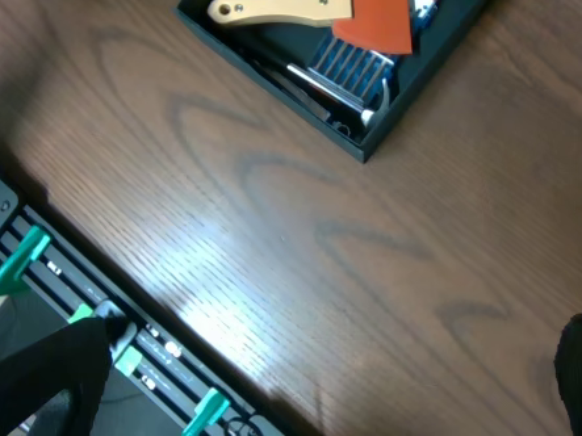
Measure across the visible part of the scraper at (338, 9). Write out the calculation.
True size ≈ 17.7 cm
Edges: (209, 9), (409, 9)
Size in the image = 409 - 209 = 200 px
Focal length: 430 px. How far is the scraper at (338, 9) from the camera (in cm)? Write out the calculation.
Distance = focal length × true size / size in the image = 430 × 17.7 / 200 = 38.1 cm
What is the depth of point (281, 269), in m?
0.408
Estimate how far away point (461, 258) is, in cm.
38.9
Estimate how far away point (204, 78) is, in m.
0.426
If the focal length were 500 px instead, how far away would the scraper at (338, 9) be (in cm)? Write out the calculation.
Distance = focal length × true size / size in the image = 500 × 17.7 / 200 = 44.2 cm
